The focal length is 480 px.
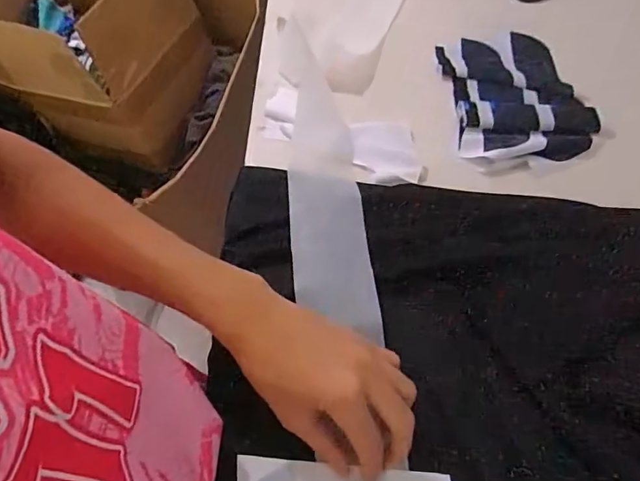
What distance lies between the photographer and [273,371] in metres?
0.303

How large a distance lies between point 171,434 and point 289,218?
21.0cm

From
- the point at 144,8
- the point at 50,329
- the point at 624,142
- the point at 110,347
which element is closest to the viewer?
the point at 50,329

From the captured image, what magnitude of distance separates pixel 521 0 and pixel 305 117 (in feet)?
1.254

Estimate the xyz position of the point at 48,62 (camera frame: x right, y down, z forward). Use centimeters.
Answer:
(-45.0, -29.5, 80.2)

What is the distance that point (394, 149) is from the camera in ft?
1.589

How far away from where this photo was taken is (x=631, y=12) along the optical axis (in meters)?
0.747

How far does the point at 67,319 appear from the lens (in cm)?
22.2

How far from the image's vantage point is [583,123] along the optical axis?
53.1cm

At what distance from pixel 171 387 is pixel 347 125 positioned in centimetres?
31.2

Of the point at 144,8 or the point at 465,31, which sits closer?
the point at 465,31

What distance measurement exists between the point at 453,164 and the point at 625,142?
0.732 ft

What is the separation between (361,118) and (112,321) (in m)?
0.345

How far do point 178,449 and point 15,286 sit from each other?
147 millimetres

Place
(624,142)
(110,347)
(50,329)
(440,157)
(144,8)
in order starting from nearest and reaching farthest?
1. (50,329)
2. (110,347)
3. (440,157)
4. (624,142)
5. (144,8)

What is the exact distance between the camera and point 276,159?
0.482m

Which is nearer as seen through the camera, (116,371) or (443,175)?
(116,371)

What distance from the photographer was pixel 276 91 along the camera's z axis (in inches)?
20.36

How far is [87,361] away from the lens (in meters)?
0.232

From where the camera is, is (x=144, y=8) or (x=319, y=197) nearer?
(x=319, y=197)

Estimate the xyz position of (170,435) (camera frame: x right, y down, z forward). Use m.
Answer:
(-0.088, 0.115, 0.285)

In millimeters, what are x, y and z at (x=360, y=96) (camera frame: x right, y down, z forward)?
(45, -158, 529)

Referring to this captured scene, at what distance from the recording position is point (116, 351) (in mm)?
255
